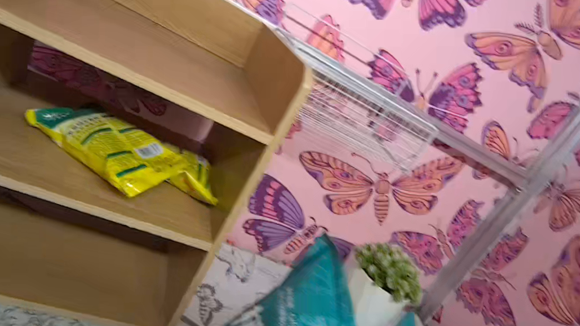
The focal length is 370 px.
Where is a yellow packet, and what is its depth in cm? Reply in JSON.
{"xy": [116, 149], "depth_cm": 44.0}
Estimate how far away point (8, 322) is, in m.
0.435
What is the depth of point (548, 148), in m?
0.848
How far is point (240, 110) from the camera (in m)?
0.426
